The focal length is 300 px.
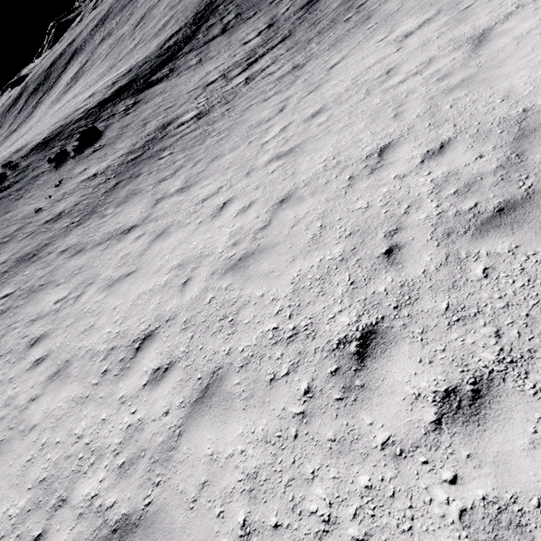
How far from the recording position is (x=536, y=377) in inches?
95.4

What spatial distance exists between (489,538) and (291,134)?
9.32 meters

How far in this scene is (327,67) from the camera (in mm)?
11856

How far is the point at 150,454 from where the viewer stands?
3.76 metres

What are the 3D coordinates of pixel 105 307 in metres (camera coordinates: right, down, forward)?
(-3.96, 0.91, 7.14)

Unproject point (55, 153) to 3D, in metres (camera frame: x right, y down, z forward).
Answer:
(-15.92, -8.68, 22.27)

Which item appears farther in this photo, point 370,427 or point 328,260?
point 328,260

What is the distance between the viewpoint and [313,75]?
12113 mm

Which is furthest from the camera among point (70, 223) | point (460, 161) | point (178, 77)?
point (178, 77)

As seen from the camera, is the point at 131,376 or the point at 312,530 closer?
the point at 312,530

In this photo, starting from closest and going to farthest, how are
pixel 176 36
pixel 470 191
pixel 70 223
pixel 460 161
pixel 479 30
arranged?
pixel 470 191
pixel 460 161
pixel 479 30
pixel 70 223
pixel 176 36

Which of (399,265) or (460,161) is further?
(460,161)

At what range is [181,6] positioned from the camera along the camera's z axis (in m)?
36.2

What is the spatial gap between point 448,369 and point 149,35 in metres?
48.4

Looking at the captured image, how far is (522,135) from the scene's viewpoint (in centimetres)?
434

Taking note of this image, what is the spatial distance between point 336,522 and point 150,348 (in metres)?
4.03

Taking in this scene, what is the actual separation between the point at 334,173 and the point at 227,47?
21.9 metres

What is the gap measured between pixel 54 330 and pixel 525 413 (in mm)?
9181

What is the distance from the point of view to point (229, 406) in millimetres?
3661

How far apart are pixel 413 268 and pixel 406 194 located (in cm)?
160

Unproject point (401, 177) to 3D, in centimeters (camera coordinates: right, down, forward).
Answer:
(225, -159, 508)

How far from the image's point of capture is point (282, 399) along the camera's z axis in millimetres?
3381

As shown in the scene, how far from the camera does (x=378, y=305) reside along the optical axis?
3.60 meters
